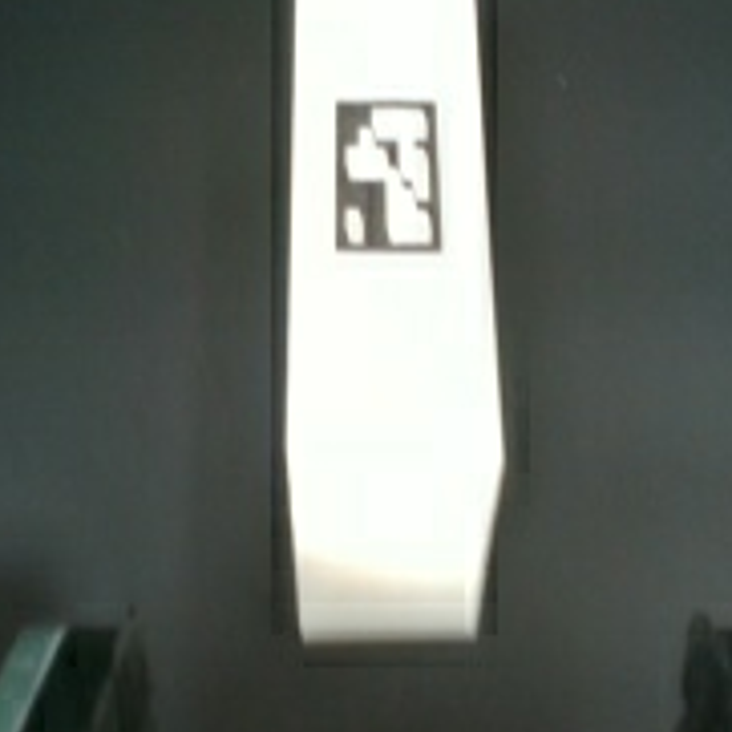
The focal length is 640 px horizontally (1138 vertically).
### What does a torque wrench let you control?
How tightly a fastener is turned

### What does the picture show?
A long white piece with a black-and-white square-patterned marker on it lies on a dark grey surface.

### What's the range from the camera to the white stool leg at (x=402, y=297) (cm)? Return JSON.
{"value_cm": 10.8}

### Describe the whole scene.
A bright white, elongated piece runs down from the top edge over a plain dark grey surface. A black-and-white fiducial-style marker is on its upper part. Parts of the gripper's fingers show at the two bottom corners.

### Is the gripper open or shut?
The gripper is open, with its fingers wide apart.

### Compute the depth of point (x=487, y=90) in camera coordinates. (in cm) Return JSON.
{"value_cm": 16.1}

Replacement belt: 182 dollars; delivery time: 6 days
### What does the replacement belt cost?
182 dollars

